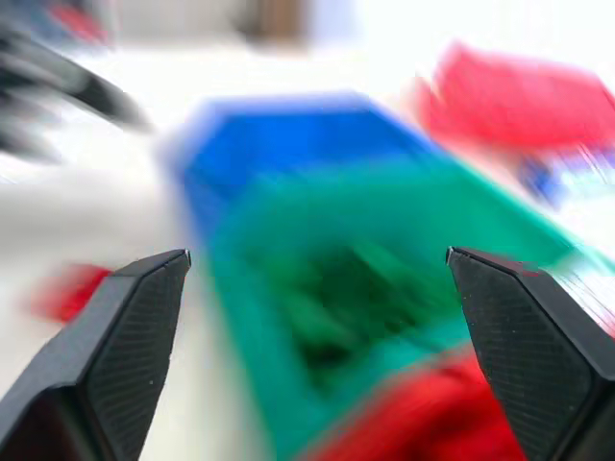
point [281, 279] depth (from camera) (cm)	21.1
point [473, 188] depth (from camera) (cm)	23.9
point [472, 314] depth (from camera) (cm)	9.0
